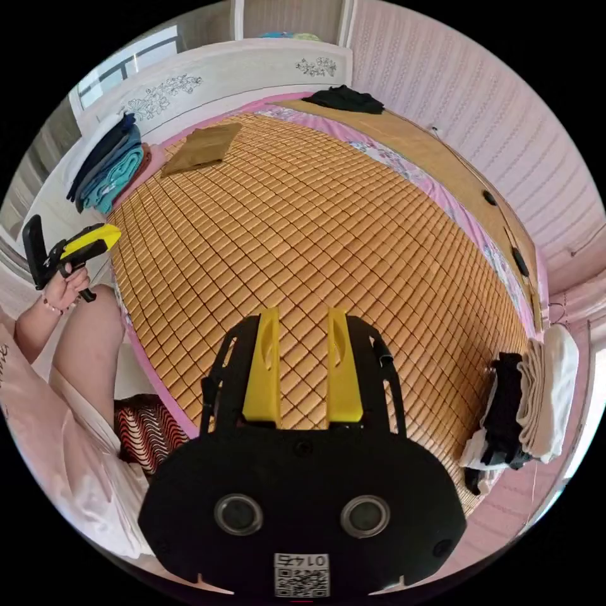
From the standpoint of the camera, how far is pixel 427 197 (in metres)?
0.38

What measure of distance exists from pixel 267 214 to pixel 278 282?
0.504 feet

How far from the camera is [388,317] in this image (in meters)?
0.27

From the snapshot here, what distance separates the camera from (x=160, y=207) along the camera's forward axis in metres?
0.32

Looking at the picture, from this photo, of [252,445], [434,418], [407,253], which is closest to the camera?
[252,445]

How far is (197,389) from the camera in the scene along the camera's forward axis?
0.750 ft

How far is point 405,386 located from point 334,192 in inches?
16.19

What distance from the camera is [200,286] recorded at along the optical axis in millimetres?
272

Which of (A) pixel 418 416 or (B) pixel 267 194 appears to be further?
(B) pixel 267 194

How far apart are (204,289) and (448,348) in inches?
17.86

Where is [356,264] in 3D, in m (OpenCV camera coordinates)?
(0.092, -0.077, 0.299)

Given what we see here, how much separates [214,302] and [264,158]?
41.8 cm

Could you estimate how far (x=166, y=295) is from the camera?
26.5cm

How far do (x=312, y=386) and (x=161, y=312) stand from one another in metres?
0.29

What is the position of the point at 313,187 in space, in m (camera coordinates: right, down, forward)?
(0.020, -0.275, 0.348)

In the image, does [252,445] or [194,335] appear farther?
[194,335]

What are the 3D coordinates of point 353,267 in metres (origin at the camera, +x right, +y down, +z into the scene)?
(0.086, -0.071, 0.297)

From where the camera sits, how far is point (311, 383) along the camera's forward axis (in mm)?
244

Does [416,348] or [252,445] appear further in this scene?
[416,348]

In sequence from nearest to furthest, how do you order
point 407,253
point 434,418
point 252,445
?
point 252,445
point 434,418
point 407,253

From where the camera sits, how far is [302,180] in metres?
0.35

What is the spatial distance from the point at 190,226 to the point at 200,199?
8.5 centimetres

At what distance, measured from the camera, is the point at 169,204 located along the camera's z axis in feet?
1.05
